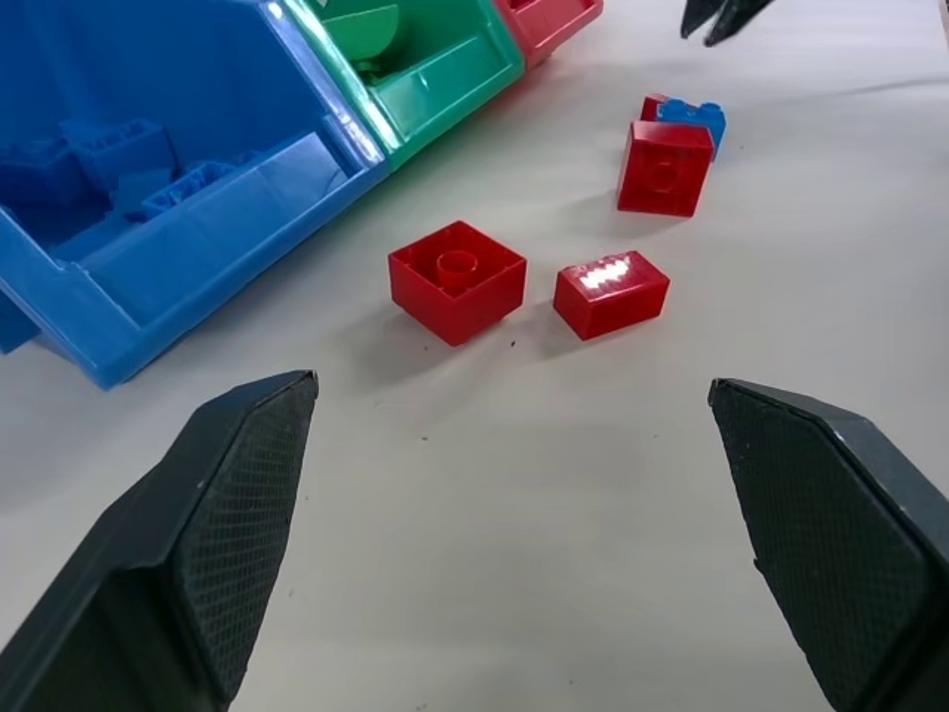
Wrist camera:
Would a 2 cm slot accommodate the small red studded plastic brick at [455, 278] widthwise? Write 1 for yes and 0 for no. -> 0
